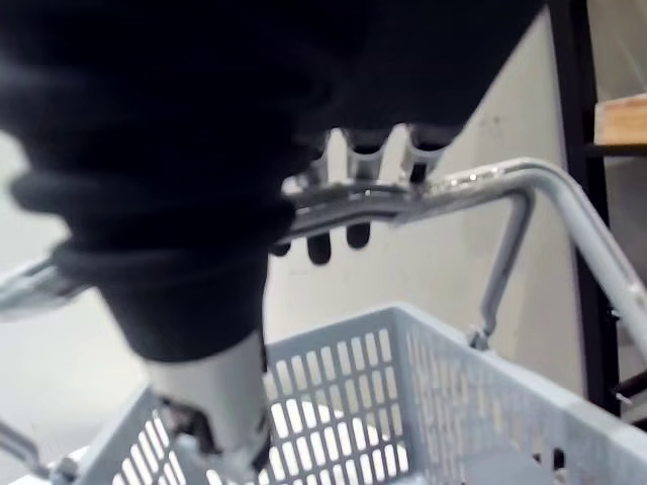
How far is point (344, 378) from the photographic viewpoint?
294 millimetres

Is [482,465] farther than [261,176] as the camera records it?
Yes

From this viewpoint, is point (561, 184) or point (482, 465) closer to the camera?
point (561, 184)

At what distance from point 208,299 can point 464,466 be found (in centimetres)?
25.1

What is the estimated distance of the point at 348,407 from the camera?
29.5 cm

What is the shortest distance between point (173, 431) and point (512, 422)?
171 millimetres

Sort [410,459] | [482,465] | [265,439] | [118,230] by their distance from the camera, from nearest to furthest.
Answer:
[118,230], [265,439], [482,465], [410,459]

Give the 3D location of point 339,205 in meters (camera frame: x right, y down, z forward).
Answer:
(0.007, -0.014, 0.087)

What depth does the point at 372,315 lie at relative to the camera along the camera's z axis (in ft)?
0.96

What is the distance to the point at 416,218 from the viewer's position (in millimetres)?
96

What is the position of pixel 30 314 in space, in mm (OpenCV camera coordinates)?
(-68, 15, 73)

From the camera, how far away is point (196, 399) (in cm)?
7.2

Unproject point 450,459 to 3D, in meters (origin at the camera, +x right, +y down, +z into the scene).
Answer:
(0.107, 0.162, 0.241)

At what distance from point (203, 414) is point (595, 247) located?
124mm

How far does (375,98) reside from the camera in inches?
2.60

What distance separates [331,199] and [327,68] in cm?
3.8

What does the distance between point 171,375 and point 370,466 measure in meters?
0.31

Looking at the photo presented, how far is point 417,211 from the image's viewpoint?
3.72 inches

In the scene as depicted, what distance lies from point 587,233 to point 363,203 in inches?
2.88

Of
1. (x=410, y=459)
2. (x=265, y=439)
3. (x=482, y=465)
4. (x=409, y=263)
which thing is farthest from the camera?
(x=409, y=263)

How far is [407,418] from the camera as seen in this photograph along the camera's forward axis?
300mm

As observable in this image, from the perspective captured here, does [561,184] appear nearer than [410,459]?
Yes

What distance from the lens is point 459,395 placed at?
0.21 meters
